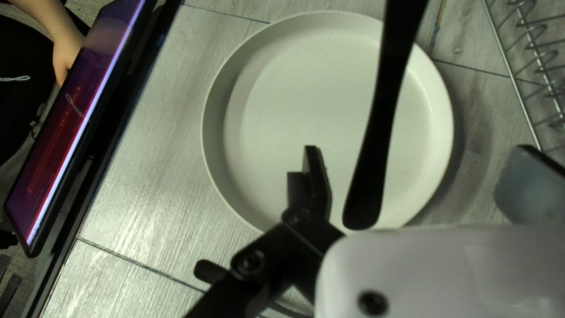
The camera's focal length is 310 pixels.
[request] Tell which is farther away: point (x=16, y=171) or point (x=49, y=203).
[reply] point (x=16, y=171)
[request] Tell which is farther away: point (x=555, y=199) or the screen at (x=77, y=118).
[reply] the screen at (x=77, y=118)
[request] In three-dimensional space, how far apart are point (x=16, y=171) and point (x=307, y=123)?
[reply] 60.8cm
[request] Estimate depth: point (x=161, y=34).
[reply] 39.0cm
